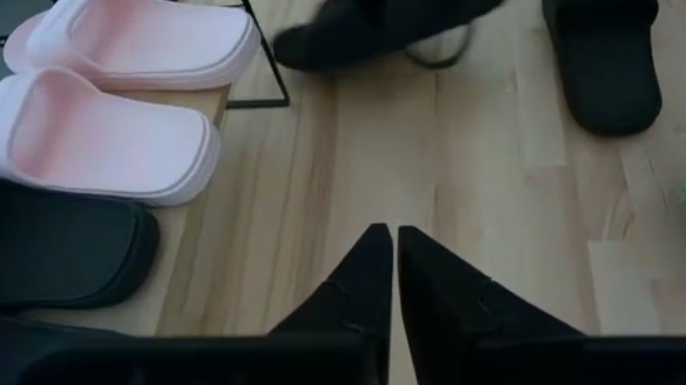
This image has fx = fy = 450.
- If the hand keeps moving straight where it points, how far until the fingertips are level with the black slide @ x=17, y=247 in mm?
= 170
- Is the target, the pink slide @ x=51, y=134, left or right of where the fingers are?
= left
- Is the black slide @ x=17, y=247 on the gripper's right or left side?
= left
